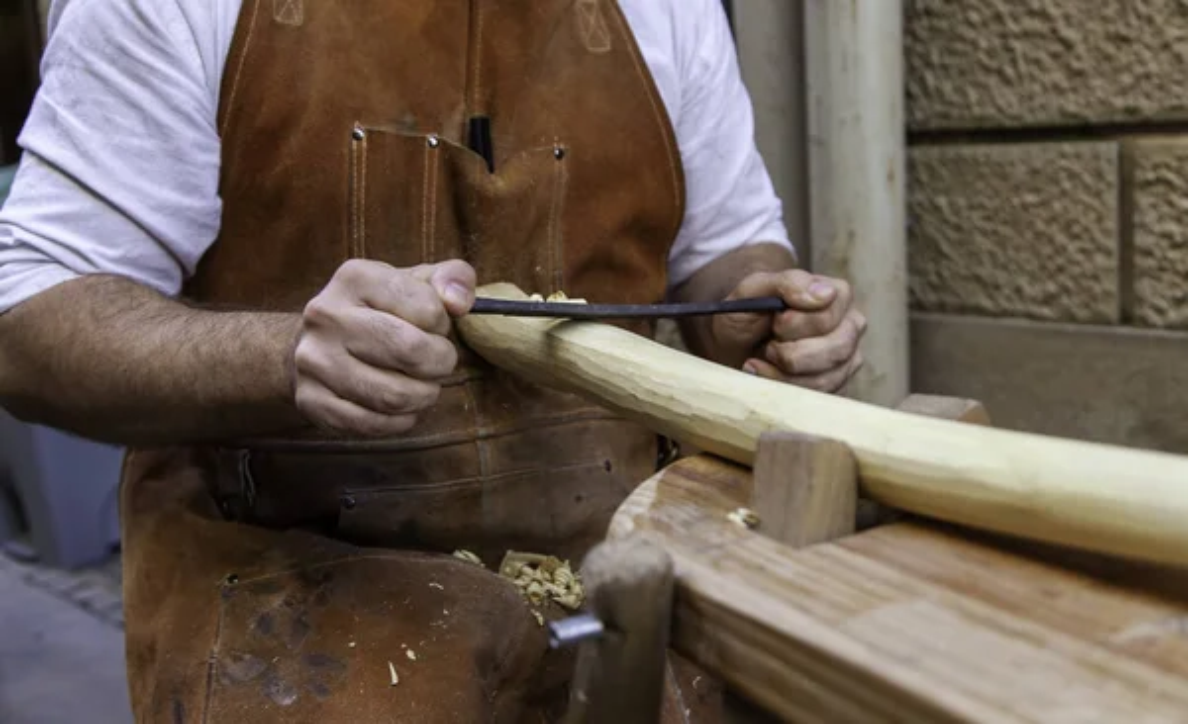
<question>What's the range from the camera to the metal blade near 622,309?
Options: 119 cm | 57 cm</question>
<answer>119 cm</answer>
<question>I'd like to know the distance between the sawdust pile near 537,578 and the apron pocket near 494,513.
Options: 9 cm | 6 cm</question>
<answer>6 cm</answer>
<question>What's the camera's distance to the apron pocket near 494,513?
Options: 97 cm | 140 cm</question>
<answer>140 cm</answer>
